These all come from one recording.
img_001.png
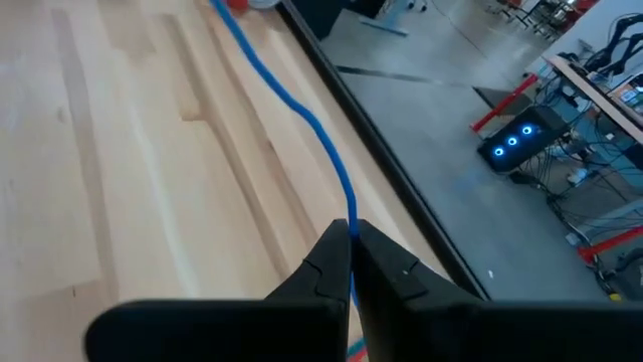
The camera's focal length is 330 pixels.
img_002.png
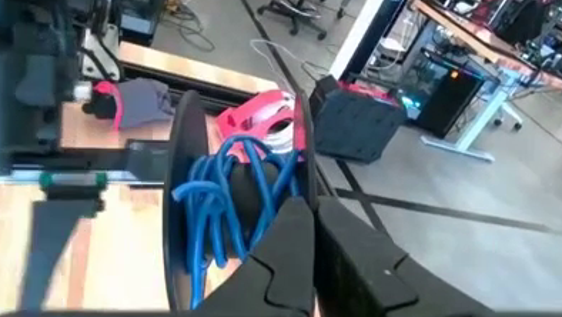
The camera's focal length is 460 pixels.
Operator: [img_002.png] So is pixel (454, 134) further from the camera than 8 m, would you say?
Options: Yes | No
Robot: No
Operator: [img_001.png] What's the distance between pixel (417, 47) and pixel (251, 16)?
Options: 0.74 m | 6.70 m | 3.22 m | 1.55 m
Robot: 3.22 m
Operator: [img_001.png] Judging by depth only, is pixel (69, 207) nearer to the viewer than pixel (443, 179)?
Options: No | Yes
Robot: Yes
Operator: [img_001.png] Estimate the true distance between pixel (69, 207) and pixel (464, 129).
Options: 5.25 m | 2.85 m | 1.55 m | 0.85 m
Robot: 2.85 m
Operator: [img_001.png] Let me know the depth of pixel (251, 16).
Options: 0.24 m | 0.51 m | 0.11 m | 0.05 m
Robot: 0.51 m
